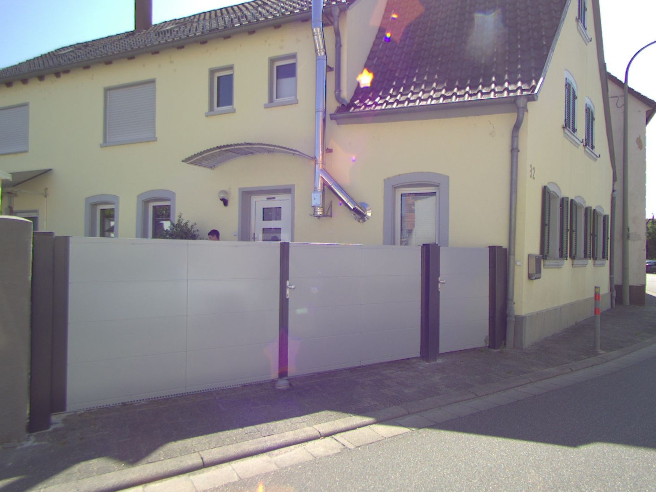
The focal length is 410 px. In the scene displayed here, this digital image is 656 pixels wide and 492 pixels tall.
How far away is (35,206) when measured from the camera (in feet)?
35.4

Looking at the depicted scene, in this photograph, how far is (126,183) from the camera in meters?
9.68

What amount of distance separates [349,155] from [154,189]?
4.72m

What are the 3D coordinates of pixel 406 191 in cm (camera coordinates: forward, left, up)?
(769, -148, 98)

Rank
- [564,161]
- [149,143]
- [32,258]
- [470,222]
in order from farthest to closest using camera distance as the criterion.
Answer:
[149,143] > [564,161] > [470,222] > [32,258]

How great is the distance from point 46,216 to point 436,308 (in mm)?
10183

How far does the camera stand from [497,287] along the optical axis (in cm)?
667

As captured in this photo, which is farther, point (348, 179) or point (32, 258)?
point (348, 179)

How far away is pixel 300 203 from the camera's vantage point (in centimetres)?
812

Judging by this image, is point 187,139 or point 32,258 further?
point 187,139

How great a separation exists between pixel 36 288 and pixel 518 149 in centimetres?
665

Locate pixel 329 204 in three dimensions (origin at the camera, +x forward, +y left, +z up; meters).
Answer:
(7.89, -0.03, 0.77)

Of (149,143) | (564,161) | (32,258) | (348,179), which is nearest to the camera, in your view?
(32,258)

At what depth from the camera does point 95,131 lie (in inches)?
398

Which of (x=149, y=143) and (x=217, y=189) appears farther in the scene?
(x=149, y=143)

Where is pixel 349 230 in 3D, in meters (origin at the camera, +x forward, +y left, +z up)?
(7.74, -0.40, 0.29)

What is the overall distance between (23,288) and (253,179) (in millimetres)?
5430

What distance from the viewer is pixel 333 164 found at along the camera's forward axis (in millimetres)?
7888

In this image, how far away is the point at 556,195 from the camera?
8.33 metres

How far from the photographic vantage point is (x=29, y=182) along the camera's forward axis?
431 inches

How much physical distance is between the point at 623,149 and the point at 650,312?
534 cm

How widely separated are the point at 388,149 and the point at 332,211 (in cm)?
152

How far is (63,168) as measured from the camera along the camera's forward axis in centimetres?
1046
